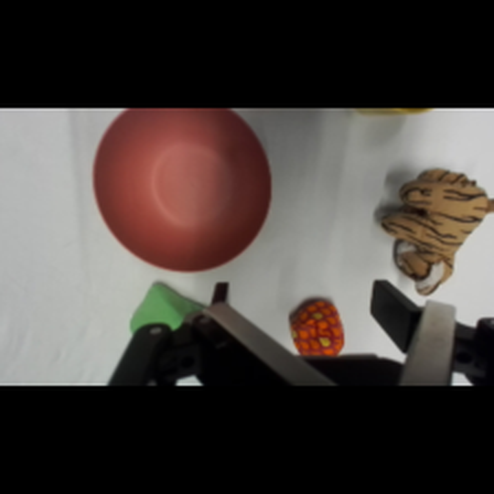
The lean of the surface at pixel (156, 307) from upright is 52 degrees.
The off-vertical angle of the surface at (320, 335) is 63 degrees.
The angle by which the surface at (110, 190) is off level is 64 degrees.
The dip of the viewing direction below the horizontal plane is 74 degrees.
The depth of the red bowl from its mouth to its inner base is 5.4 centimeters.
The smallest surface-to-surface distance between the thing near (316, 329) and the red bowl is 11.7 centimeters.
